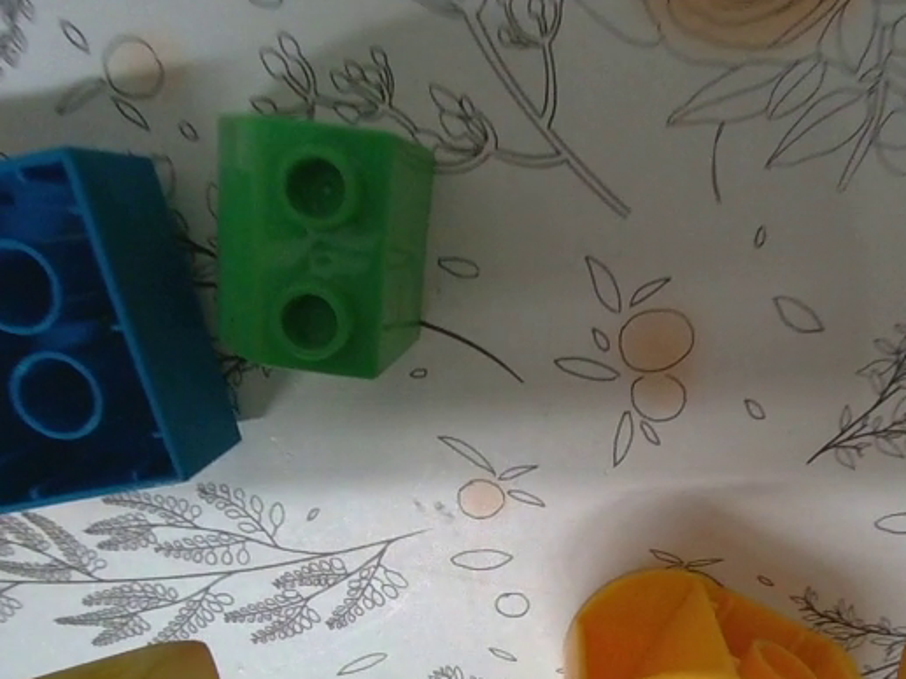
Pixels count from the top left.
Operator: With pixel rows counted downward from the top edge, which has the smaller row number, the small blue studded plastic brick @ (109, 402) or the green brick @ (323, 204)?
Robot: the green brick
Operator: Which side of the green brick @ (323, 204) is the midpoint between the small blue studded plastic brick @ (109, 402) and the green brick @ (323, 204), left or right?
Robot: left
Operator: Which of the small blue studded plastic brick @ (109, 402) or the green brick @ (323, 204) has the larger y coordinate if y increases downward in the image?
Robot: the small blue studded plastic brick
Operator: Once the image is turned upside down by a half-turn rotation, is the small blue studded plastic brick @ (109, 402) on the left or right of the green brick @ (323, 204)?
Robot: right
